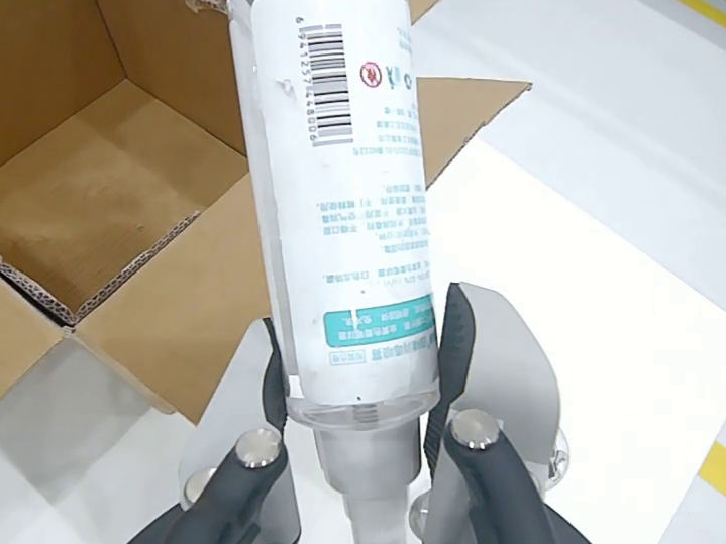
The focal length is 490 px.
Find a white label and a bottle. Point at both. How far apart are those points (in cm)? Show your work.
White label: at (334, 63), depth: about 9.4 cm
Bottle: at (316, 25), depth: about 9.3 cm
Offset in the image plane: about 0.8 cm
Depth offset = 9.4 - 9.3 = 0.1 cm
Distance = sqrt(offset in the image plane^2 + depth offset^2) = sqrt(0.8^2 + 0.1^2) = 0.8 cm
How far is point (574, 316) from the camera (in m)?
0.43
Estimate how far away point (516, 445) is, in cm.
9.1
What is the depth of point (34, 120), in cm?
44.8
